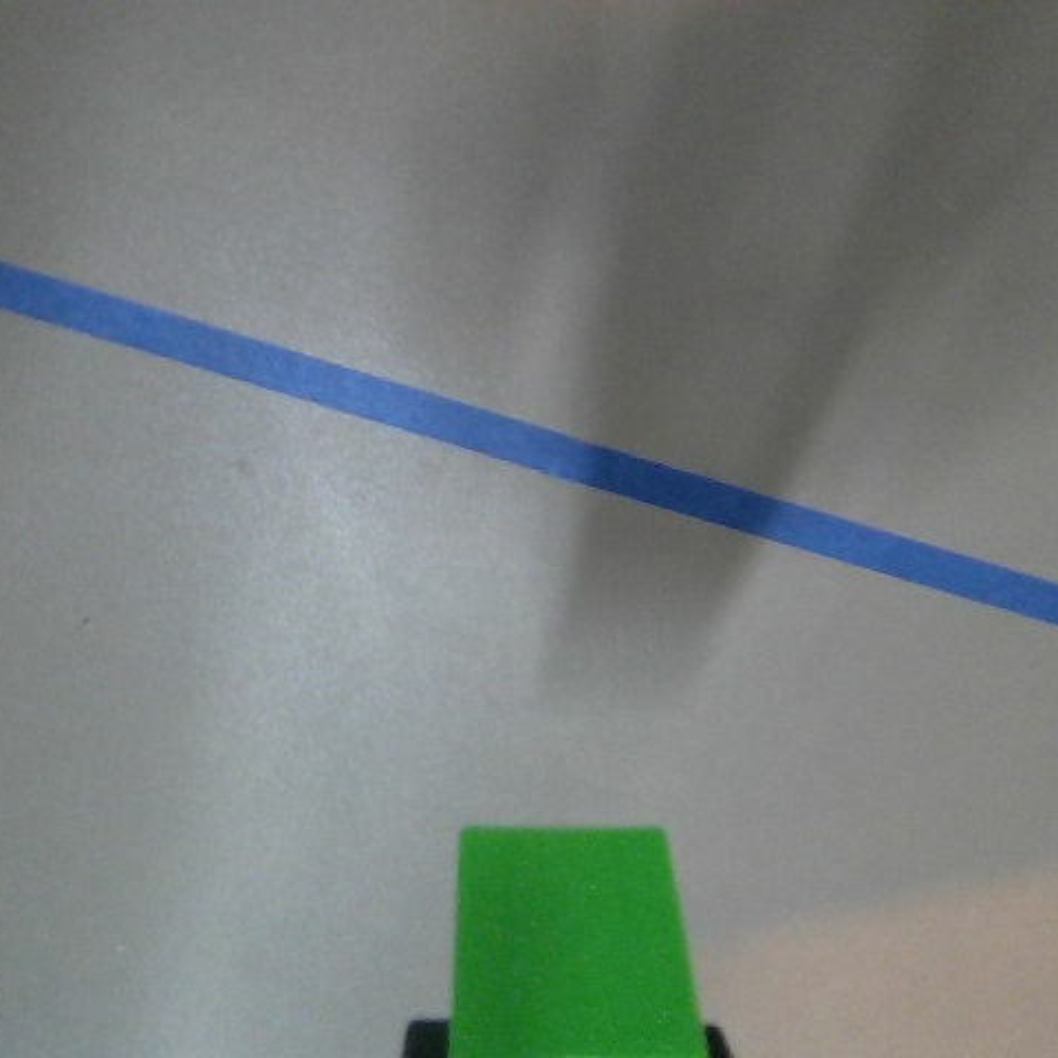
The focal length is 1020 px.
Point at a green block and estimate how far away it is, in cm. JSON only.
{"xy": [569, 946], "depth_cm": 14.5}
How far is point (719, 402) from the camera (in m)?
0.220
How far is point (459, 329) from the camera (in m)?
0.215
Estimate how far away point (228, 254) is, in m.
0.209
